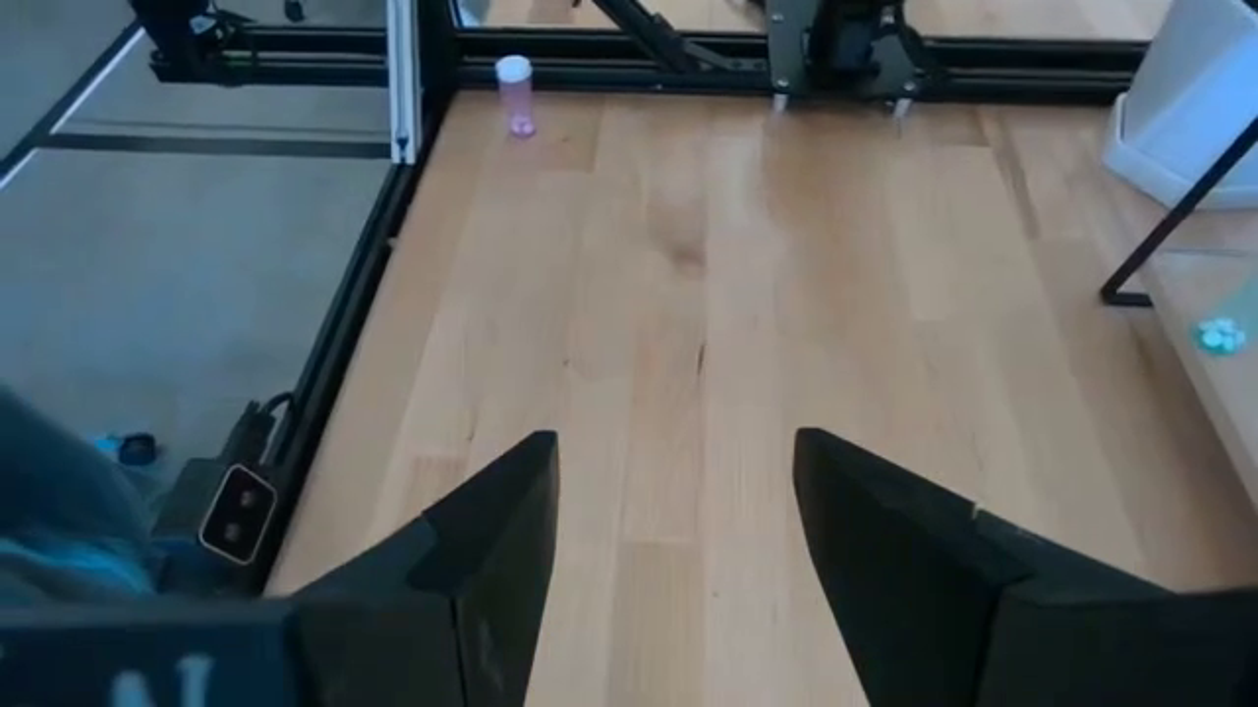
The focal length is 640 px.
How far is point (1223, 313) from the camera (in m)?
0.357
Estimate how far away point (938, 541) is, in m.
0.069
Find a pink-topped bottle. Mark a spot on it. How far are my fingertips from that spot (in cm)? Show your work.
Where the fingertips would meet: pixel (688, 453), depth ≈ 10.9 cm
Pink-topped bottle: pixel (514, 67), depth ≈ 51.2 cm
Ahead = object depth - fingertip depth = 51.2 - 10.9 = 40.3 cm
Right of the fingertips ≈ -10.1 cm
Down from the fingertips ≈ -24.2 cm
Distance = √(ahead² + right² + down²) = √(40.3² + (-10.1)² + (-24.2)²) = 48.1 cm
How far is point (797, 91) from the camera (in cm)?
54.7
